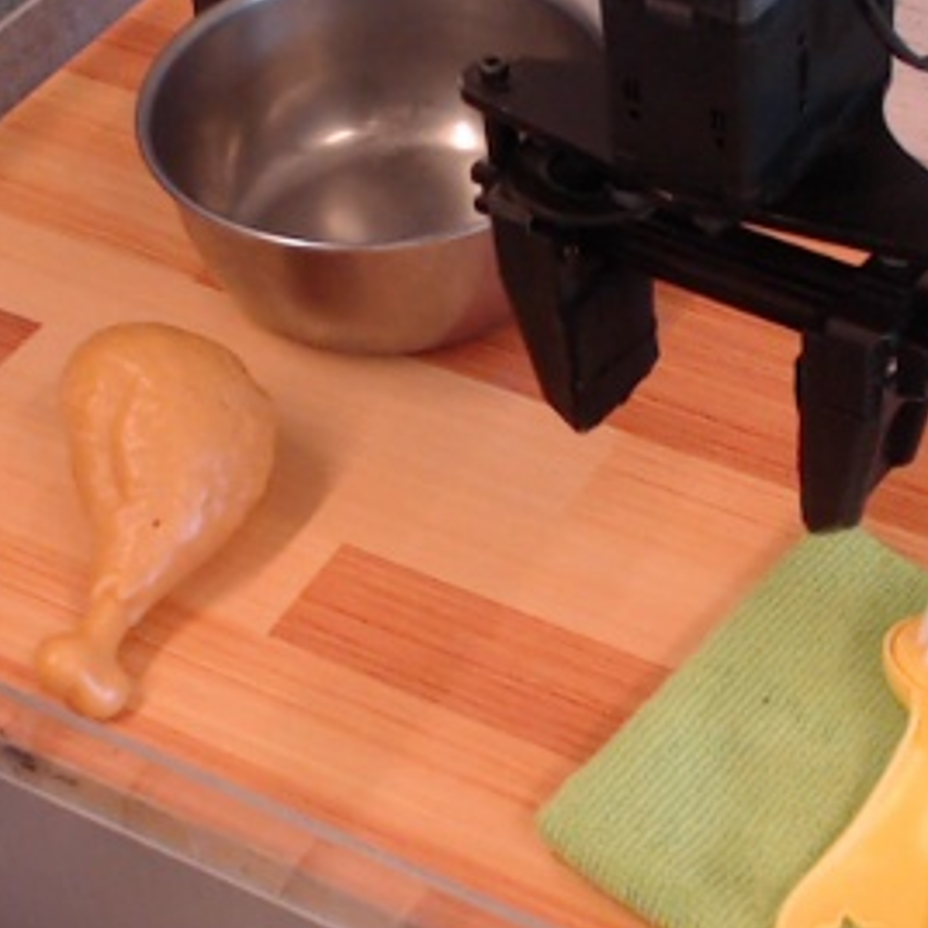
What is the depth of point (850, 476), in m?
0.355
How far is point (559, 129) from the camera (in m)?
0.353
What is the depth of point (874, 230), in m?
0.327
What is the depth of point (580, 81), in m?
0.363
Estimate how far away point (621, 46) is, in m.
0.328
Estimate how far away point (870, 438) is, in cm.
34.6
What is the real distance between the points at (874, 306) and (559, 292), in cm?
6.3
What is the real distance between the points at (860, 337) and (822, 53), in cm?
4.5
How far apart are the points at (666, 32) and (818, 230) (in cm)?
3.9
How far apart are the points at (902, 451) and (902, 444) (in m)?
0.002
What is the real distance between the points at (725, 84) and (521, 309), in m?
0.075
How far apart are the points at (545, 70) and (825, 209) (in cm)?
6.4
